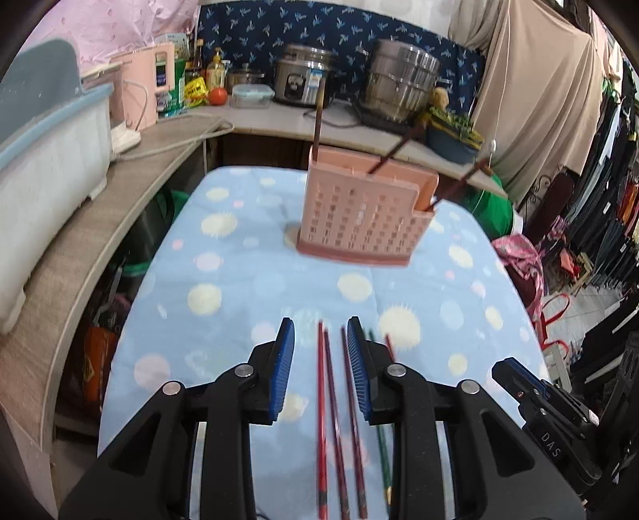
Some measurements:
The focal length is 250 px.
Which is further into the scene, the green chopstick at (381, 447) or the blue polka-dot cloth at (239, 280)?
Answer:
blue polka-dot cloth
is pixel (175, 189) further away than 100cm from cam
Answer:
No
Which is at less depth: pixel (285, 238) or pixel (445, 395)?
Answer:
pixel (445, 395)
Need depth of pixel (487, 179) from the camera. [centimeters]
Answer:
81.5
